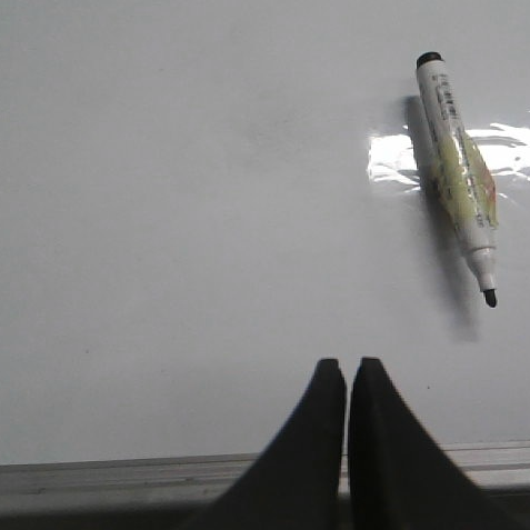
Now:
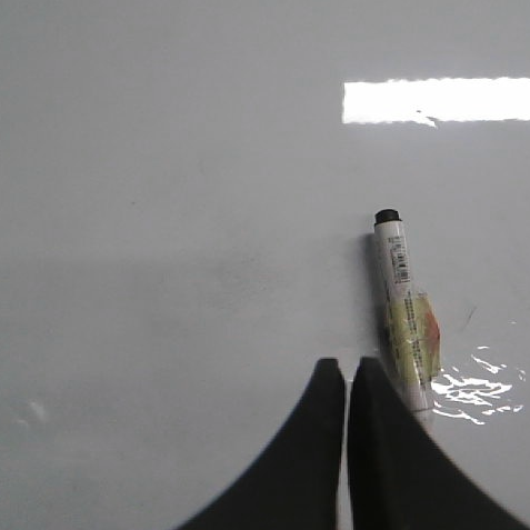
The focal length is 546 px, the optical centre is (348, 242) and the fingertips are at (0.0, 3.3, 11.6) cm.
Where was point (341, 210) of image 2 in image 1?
[380, 72]
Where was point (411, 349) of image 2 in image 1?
[464, 184]
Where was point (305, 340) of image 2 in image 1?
[345, 196]
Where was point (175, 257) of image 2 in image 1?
[202, 120]
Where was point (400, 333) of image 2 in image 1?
[451, 172]
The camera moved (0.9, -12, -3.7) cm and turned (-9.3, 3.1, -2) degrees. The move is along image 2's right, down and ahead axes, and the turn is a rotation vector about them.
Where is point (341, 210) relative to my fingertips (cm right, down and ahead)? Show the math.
Match in image 1: (380, 72)
Lens distortion: small
With the camera's turn undone = (380, 72) rotated by (9.3, -3.1, 2) degrees = (359, -30)
Disparity in y = -30 - 210 = -240 px
Pixels from centre = -30 - 242 = -272 px
Depth = (focal length * move down - pixels from centre * move ahead) / disparity = (546 * (-12) - (-272) * (-3.7)) / (-240) = (-6552 - 1006.4) / (-240) = -7558.4 / (-240) = 31.5 cm
Right of the camera = (x - centre x) * depth / focal length = (341 - 348) * 31.5 / 546 = -0.4 cm
Down from the camera = (y - centre y) * depth / focal length = (210 - 242) * 31.5 / 546 = -1.8 cm
From the fingertips = (right, down, depth) - fingertips = (-0.4, -1.8, 31.5) - (0.0, 3.3, 11.6) = (-0.4, -5.1, 19.9) cm
Between the fingers? no
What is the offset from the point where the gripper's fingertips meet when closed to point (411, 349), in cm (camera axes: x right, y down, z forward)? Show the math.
Match in image 1: (464, 184)
Lens distortion: small
With the camera's turn undone = (464, 184) rotated by (9.3, -3.1, 2) degrees = (440, 97)
Disparity in y = 97 - 349 = -252 px
Pixels from centre = 97 - 242 = -145 px
Depth = (focal length * move down - pixels from centre * move ahead) / disparity = (546 * (-12) - (-145) * (-3.7)) / (-252) = (-6552 - 536.5) / (-252) = -7088.5 / (-252) = 28.1 cm
Right of the camera = (x - centre x) * depth / focal length = (411 - 348) * 28.1 / 546 = 3.2 cm
Down from the camera = (y - centre y) * depth / focal length = (349 - 242) * 28.1 / 546 = 5.5 cm
From the fingertips = (right, down, depth) - fingertips = (3.2, 5.5, 28.1) - (0.0, 3.3, 11.6) = (3.2, 2.2, 16.5) cm
Between the fingers? no
